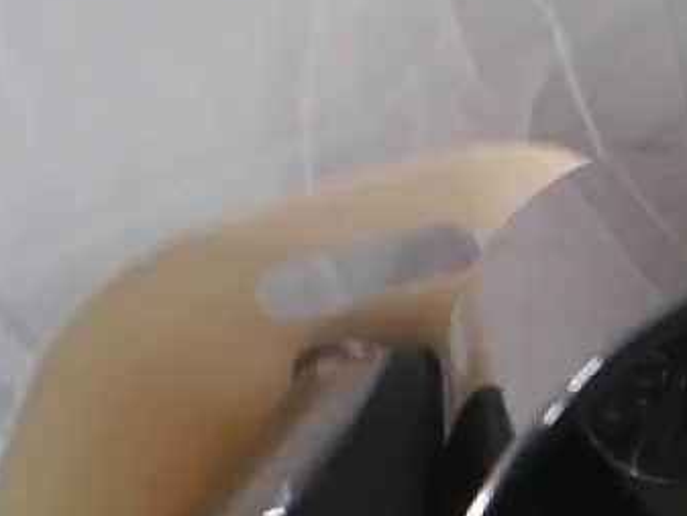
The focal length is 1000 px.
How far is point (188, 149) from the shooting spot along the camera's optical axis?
0.457m

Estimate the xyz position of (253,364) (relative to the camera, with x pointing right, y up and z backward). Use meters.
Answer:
(-0.030, -0.035, -0.348)

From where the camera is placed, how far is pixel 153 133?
0.450 m

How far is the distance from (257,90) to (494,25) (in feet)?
0.350

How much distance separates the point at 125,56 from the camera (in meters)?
0.423

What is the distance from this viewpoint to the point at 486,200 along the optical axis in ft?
1.014

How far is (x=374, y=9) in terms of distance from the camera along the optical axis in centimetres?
41.3

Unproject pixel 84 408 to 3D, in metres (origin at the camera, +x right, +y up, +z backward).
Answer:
(-0.072, -0.042, -0.301)

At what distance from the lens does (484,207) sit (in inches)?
12.24

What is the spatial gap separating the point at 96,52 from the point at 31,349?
7.28 inches

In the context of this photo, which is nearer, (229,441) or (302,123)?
(229,441)

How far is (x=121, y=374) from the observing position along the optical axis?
1.036ft

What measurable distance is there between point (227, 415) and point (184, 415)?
0.018m

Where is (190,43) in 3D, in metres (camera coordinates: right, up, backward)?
(-0.064, 0.089, -0.420)

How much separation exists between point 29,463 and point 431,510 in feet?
0.701

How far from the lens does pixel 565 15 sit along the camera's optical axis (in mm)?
421

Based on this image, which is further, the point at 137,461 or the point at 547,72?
the point at 547,72

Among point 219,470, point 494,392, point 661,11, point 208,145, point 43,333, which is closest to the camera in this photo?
point 494,392

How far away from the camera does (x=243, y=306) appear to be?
0.335m

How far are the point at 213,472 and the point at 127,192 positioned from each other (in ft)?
0.566

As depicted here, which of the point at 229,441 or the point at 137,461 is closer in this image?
the point at 137,461

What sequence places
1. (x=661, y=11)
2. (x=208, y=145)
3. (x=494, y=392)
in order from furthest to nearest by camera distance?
(x=208, y=145) > (x=661, y=11) > (x=494, y=392)
